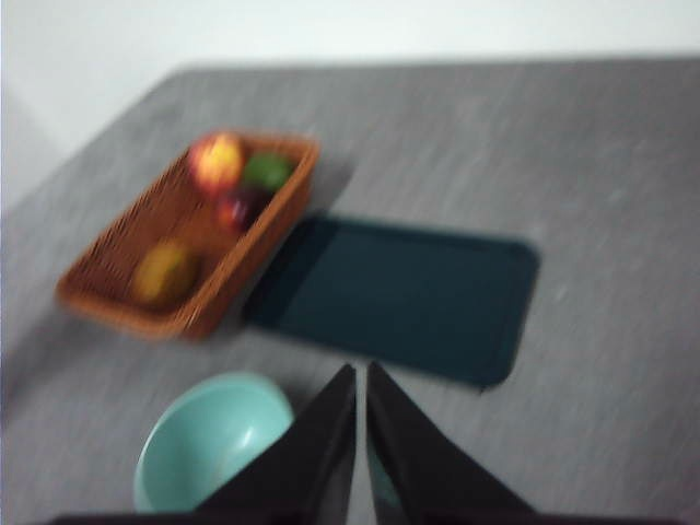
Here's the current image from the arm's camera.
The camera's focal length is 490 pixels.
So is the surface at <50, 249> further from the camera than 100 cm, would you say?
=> No
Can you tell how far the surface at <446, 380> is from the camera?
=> About 40.5 cm
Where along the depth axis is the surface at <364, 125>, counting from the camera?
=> About 68.2 cm
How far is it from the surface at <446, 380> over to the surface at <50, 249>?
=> About 57.2 cm
